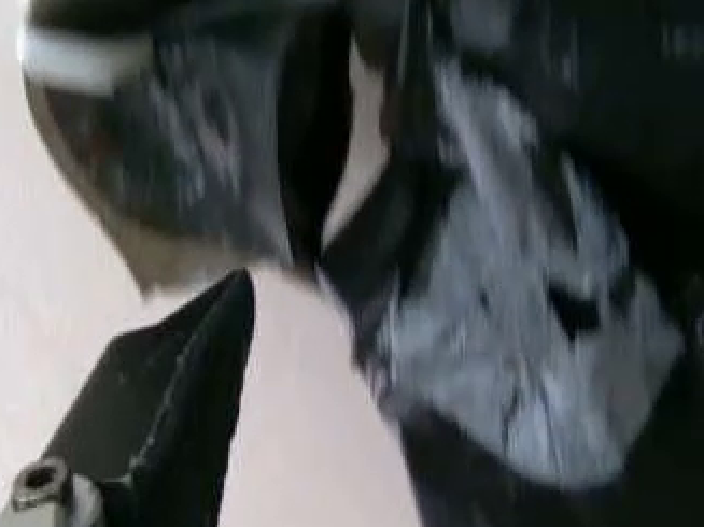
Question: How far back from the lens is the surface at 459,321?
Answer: approximately 132 mm

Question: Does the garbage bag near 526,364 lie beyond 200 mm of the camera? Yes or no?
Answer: no

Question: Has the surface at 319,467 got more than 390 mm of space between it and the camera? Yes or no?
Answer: no

